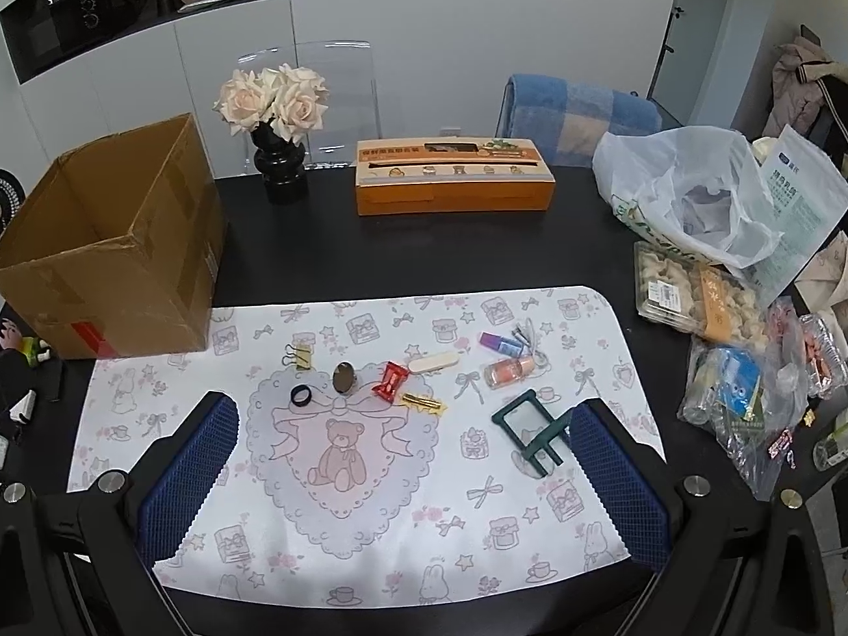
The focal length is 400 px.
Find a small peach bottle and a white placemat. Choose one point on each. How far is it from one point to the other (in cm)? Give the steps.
Small peach bottle: pixel (503, 372), depth ≈ 46.8 cm
White placemat: pixel (341, 501), depth ≈ 38.5 cm
Gap in the image plane ≈ 22.8 cm
Depth gap = 46.8 - 38.5 = 8.3 cm
Total distance = √(gap in the image plane² + depth gap²) = √(22.8² + 8.3²) = 24.3 cm
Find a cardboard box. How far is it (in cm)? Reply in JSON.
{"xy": [106, 258], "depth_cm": 33.9}
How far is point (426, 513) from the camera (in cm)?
37.8
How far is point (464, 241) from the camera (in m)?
0.63
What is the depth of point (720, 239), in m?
0.54
